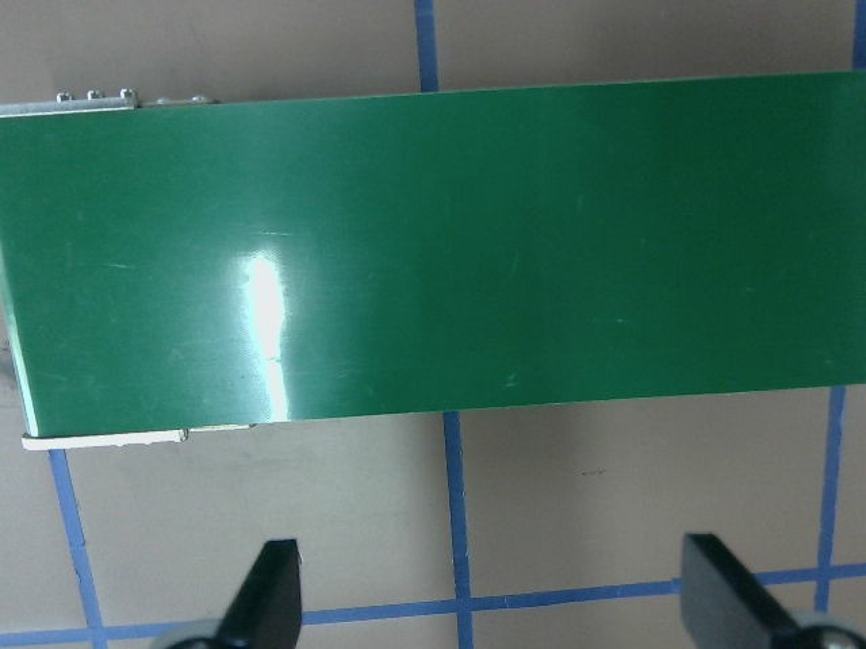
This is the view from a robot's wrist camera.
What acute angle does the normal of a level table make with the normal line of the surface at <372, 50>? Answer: 0 deg
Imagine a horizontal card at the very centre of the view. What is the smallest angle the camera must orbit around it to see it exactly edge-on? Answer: 78 deg
